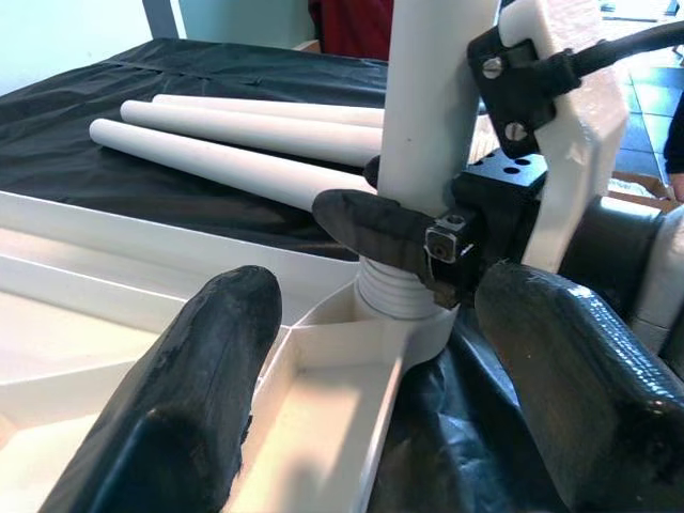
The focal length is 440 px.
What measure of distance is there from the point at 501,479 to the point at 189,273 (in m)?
0.215

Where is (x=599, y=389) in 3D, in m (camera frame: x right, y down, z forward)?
(0.036, 0.019, 0.060)

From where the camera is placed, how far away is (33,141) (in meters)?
0.446

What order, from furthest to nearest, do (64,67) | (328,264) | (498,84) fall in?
(64,67)
(328,264)
(498,84)

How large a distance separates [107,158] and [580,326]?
1.503ft

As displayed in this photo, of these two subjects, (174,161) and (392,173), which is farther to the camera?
(174,161)

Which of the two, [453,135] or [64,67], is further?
[64,67]

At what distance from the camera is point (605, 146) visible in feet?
0.413

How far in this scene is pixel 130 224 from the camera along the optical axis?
0.290 metres

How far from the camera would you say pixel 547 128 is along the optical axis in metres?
0.127

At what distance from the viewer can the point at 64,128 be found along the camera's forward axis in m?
0.477

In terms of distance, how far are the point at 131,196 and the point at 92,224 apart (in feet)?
0.232

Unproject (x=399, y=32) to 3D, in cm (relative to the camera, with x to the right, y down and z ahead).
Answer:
(1.9, -8.3, 15.9)

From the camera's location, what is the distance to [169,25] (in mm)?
832

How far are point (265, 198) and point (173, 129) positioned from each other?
0.173 m

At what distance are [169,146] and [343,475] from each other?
0.339 m

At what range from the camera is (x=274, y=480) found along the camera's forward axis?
171 millimetres

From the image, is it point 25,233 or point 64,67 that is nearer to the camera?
point 25,233

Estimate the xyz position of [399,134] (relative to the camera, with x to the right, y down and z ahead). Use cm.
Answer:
(2.1, -5.0, 17.6)

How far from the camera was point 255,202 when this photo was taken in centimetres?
36.5

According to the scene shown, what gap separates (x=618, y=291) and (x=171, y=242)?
0.821 ft

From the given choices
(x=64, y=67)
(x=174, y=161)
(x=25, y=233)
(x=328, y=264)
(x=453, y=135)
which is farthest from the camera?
(x=64, y=67)

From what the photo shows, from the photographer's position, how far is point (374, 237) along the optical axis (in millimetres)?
187
